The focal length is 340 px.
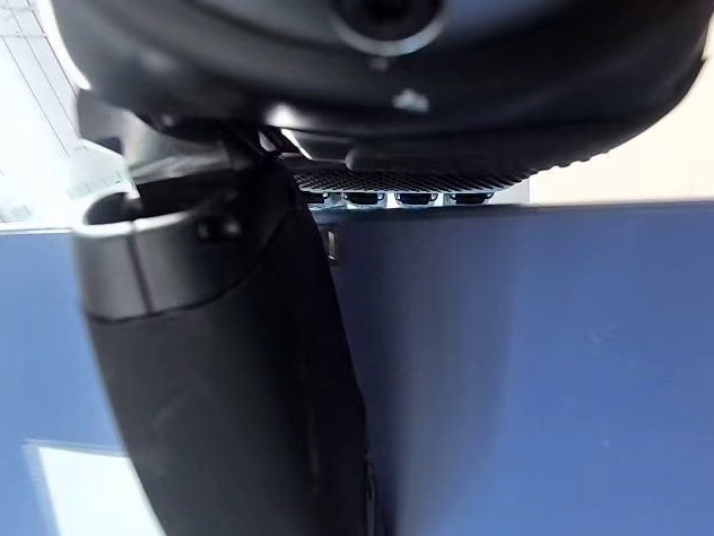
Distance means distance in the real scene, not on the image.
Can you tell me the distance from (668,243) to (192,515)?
5.00 inches

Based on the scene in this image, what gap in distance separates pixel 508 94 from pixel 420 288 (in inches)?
2.39

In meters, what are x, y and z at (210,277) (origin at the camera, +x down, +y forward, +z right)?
(0.002, 0.051, -0.022)

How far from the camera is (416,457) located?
11.3 cm

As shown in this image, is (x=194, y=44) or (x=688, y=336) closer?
(x=194, y=44)

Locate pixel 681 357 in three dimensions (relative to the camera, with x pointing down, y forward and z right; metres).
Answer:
(0.025, 0.092, 0.091)

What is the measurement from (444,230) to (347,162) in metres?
0.045

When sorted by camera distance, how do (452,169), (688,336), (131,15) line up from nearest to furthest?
(131,15)
(452,169)
(688,336)

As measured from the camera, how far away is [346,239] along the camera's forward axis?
0.315ft

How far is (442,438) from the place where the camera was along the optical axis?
0.111 meters

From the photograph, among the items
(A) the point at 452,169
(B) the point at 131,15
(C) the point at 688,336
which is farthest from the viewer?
(C) the point at 688,336

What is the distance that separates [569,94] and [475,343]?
74 millimetres

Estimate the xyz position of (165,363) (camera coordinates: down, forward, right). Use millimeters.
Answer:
(15, 53, -30)

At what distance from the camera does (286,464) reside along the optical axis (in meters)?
0.060

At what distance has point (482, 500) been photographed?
11.3 centimetres

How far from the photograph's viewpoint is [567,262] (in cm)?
9.2

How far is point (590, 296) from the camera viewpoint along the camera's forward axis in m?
0.092

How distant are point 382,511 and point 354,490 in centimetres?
5.1

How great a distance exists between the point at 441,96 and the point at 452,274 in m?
0.059

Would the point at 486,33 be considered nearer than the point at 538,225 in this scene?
Yes

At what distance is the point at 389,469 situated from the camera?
0.114 meters

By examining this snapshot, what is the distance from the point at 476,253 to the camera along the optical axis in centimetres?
9.6

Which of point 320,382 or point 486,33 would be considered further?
point 320,382
